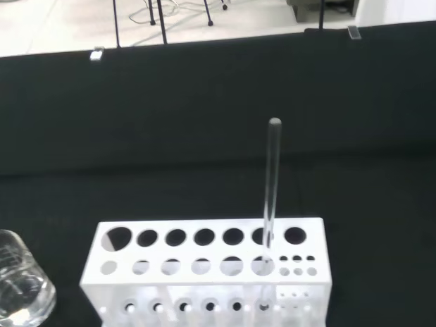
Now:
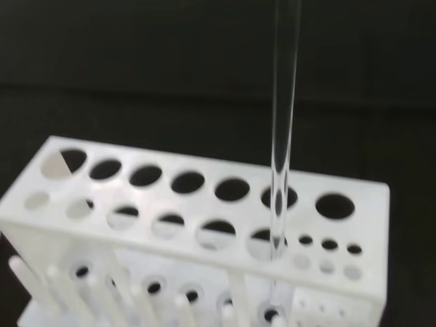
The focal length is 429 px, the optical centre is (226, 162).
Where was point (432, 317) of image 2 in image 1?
[358, 287]
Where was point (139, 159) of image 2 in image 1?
[168, 227]
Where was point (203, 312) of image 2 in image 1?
[222, 316]
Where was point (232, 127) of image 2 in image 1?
[205, 182]
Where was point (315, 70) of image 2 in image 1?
[253, 128]
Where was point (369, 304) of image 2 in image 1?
[323, 286]
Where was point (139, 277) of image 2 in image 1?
[173, 303]
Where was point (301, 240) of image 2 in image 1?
[280, 259]
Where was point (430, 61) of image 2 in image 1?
[328, 111]
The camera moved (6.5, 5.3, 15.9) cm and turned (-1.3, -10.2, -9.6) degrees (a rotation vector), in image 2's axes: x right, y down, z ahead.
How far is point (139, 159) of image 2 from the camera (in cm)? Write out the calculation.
In image 1: (168, 227)
Lens distortion: small
Without the rotation = (168, 227) rotated by (1.3, 10.2, 9.6) degrees = (235, 212)
Parallax in x = 235 - 139 = 96 px
Pixels from centre = 235 - 226 = 9 px
Depth = (focal length · move right - pixels from centre · move ahead) / parallax = (429 · 6.5 - 9 · 15.9) / 96 = (2788.5 - 143.1) / 96 = 2645.4 / 96 = 27.6 cm
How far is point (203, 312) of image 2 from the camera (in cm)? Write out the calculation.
In image 1: (222, 316)
Lens distortion: small
Without the rotation = (222, 316) rotated by (1.3, 10.2, 9.6) degrees = (273, 310)
Parallax in x = 273 - 203 = 70 px
Pixels from centre = 273 - 226 = 47 px
Depth = (focal length · move right - pixels from centre · move ahead) / parallax = (429 · 6.5 - 47 · 15.9) / 70 = (2788.5 - 747.3) / 70 = 2041.2 / 70 = 29.2 cm
